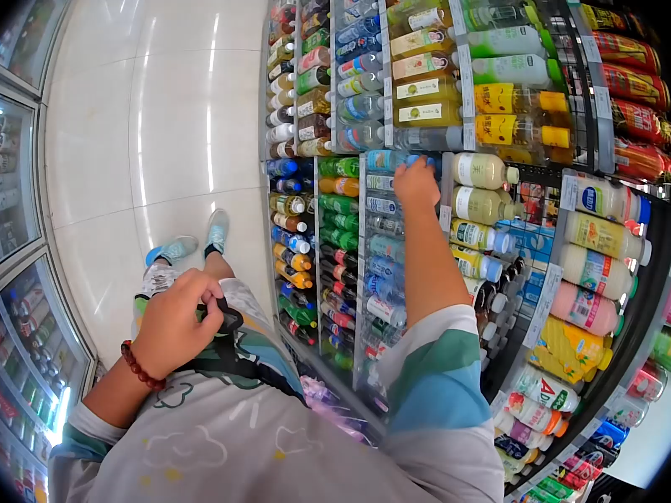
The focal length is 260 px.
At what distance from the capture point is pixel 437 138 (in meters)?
0.523

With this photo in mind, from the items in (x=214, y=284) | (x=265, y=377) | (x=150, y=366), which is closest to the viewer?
(x=150, y=366)

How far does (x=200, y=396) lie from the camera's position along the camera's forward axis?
231 millimetres

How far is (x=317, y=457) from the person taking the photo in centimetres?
20.5

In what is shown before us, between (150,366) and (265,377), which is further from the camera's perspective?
(265,377)

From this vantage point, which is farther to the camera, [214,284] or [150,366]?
[214,284]

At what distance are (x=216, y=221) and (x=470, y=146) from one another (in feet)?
3.757

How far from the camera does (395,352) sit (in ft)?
1.078

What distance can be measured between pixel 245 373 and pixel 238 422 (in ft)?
0.286

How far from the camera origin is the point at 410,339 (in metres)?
0.311

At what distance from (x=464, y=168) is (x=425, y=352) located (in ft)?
1.146

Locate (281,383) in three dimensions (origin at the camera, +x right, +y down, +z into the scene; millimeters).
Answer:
(-80, 197, 342)

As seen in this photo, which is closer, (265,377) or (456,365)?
(456,365)

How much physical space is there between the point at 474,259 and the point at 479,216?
0.289 ft

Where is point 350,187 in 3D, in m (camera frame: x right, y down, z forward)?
(0.047, -0.203, 0.795)

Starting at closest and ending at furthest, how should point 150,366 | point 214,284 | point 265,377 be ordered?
point 150,366 → point 214,284 → point 265,377

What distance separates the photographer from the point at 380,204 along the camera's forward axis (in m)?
0.667

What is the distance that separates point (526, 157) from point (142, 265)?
59.35 inches

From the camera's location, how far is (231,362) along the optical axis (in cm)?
30.9

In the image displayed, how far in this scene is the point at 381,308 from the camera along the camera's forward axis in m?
0.752

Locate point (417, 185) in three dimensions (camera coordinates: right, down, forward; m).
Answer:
(0.154, -0.124, 0.457)

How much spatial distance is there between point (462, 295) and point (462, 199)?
223 millimetres

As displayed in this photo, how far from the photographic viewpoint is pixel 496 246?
427 millimetres
